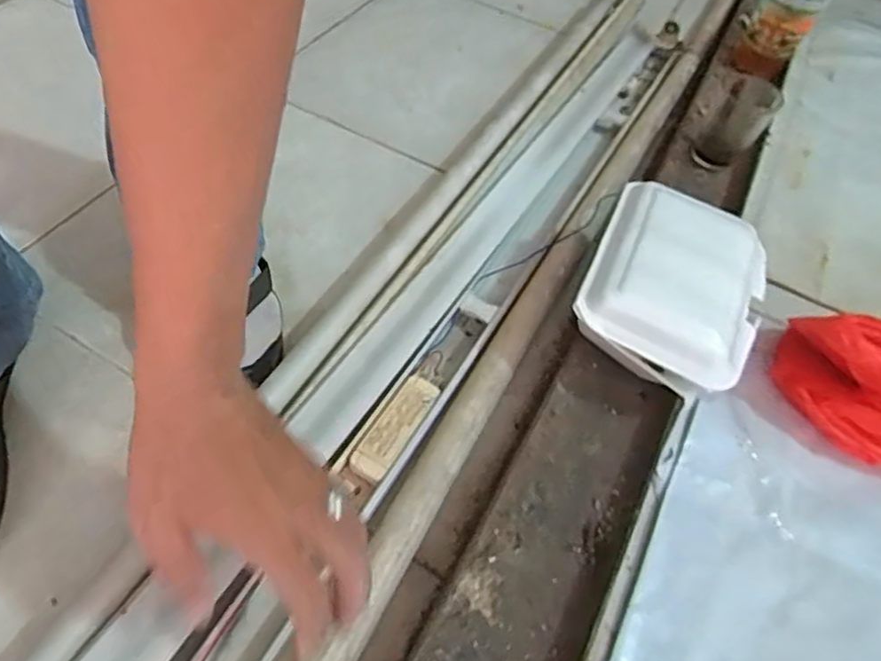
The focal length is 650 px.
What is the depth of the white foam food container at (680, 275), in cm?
54.5
